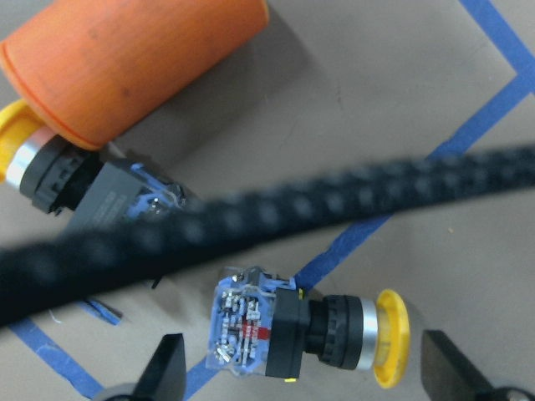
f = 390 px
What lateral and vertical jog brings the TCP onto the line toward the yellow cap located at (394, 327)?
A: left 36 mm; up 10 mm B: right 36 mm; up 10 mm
B
